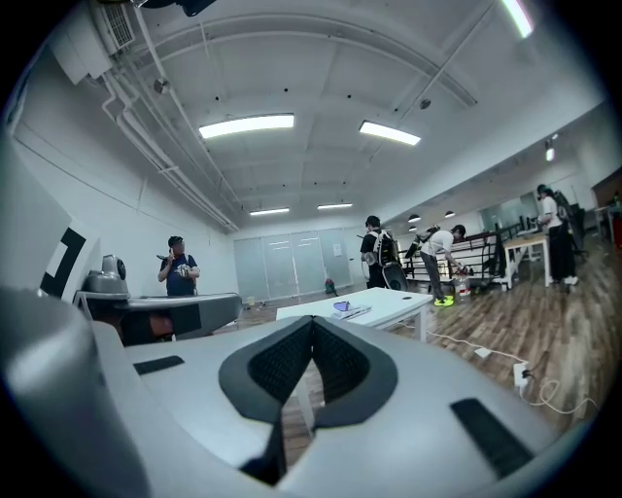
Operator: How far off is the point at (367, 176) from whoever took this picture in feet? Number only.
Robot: 14.9
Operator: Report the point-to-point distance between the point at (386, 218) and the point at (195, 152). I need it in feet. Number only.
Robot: 18.9
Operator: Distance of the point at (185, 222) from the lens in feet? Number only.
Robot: 9.0
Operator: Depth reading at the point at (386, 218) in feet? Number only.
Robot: 15.8
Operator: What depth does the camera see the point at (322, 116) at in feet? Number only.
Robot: 7.5
